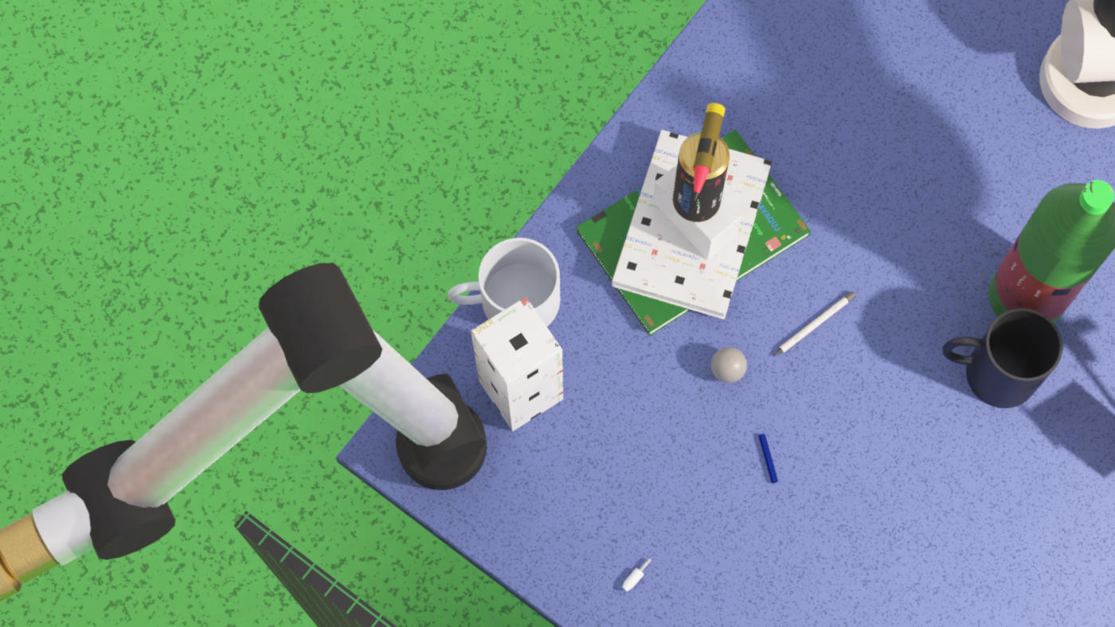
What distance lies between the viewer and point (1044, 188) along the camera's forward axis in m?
2.210

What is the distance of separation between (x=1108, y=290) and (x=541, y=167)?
3.924 ft

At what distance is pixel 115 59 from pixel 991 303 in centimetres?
167.8

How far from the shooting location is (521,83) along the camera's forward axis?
10.489 feet

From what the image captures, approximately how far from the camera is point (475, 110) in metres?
3.182

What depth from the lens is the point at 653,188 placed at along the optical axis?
217.7cm

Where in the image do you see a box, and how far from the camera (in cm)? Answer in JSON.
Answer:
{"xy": [518, 364], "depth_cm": 194.8}

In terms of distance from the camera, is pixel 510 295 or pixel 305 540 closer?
pixel 510 295

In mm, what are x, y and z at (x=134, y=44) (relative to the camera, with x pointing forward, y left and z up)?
(3225, 713, 454)

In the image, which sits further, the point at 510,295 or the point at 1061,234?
the point at 510,295

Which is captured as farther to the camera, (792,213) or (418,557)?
(418,557)

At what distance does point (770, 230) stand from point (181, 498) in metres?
1.216

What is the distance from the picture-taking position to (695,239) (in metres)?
2.135

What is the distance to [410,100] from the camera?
3.189 meters

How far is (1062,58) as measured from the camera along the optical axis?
222.2 cm

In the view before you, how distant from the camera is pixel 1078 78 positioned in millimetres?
2126

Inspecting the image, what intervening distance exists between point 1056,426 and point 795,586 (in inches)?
13.64

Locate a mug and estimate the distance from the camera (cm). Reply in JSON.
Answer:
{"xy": [1015, 352], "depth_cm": 214.5}

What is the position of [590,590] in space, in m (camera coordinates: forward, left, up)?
(2.069, -0.036, -0.300)
